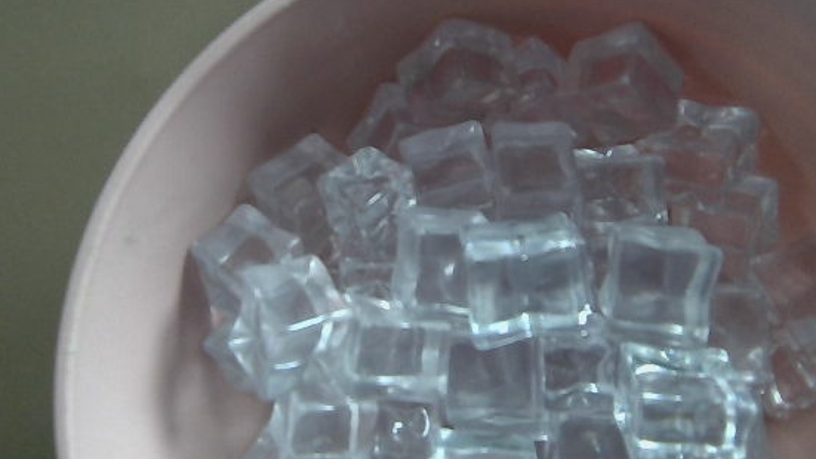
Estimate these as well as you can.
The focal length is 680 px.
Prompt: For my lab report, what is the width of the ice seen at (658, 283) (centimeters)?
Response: 2.5 centimeters.

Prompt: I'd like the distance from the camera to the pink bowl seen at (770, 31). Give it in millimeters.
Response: 150 millimeters.

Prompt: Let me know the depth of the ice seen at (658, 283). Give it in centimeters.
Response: 16.1 centimeters.

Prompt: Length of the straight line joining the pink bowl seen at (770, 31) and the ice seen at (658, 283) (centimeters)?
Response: 6.2 centimeters.

